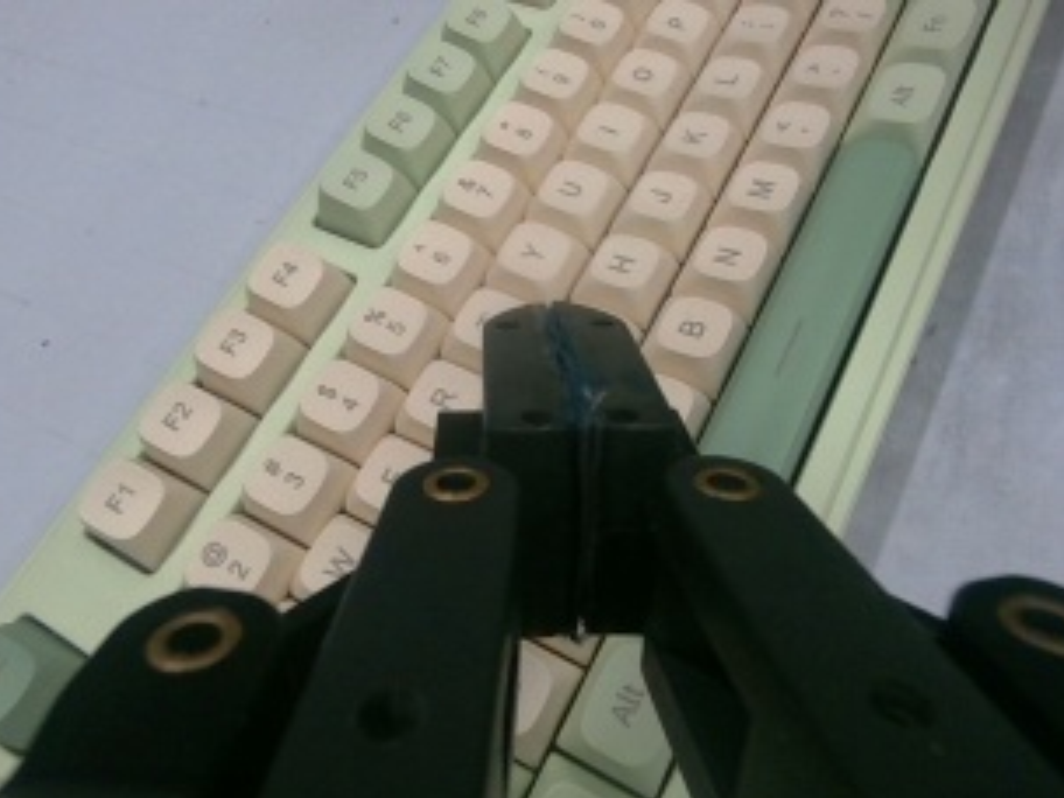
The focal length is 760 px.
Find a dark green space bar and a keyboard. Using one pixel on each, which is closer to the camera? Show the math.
Dark green space bar: at (782, 376), depth ~ 14.1 cm
Keyboard: at (694, 166), depth ~ 16.7 cm
Comparison: 14.1 < 16.7
Closer: dark green space bar
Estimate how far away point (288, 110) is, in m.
0.251
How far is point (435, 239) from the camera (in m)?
0.165
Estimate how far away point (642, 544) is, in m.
0.084
